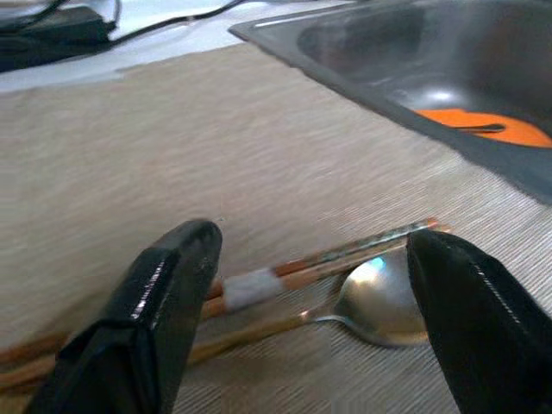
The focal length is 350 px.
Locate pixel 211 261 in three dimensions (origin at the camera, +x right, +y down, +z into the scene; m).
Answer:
(-0.019, 0.015, 0.100)

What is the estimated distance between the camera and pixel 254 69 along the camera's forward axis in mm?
340

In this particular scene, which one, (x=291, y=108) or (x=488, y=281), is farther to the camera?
(x=291, y=108)

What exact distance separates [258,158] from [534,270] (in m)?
0.161

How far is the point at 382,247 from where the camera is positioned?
0.167 m

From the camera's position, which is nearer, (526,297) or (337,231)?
(526,297)

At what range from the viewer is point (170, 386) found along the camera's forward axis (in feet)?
0.224

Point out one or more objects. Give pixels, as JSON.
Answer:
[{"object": "white band", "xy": [249, 288]}]

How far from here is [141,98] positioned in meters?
0.290

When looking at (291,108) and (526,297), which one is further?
(291,108)

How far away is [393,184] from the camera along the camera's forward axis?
0.207 meters

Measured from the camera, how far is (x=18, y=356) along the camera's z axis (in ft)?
0.421

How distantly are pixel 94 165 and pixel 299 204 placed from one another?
5.31 inches

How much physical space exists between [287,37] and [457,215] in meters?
0.321

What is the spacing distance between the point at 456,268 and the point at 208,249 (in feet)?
0.206

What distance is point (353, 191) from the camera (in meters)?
0.202

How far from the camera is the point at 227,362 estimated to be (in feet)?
0.418

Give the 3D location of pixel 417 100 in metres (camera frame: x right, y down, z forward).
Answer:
(0.264, -0.206, 0.643)
